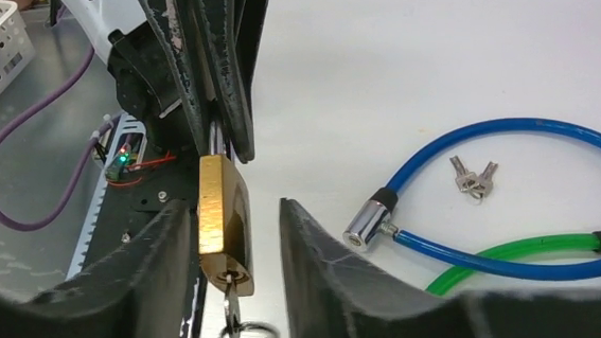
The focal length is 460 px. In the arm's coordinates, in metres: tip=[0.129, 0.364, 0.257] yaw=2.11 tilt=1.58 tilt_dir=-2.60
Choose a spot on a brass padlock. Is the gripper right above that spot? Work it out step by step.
Brass padlock: pixel (224, 218)
Going straight down, the gripper lands at: (234, 207)
Error right in the picture ≈ 0.000 m
Error up in the picture ≈ -0.015 m
Picture right, in the arm's axes = (cos(yaw), sin(yaw)) = (cos(2.11), sin(2.11)) = (-0.513, 0.858)
Picture up, in the arm's axes = (-sin(yaw), cos(yaw)) = (-0.858, -0.513)
Move = error right × picture right + error up × picture up = 0.000 × (-0.513, 0.858) + (-0.015) × (-0.858, -0.513) = (0.013, 0.008) m
Target = tip + move = (0.129, 0.364) + (0.013, 0.008) = (0.142, 0.372) m
Length of the move = √(0.013² + 0.008²) = 0.015 m
Lined up (within 0.02 m)? 0.015 < 0.02, so yes
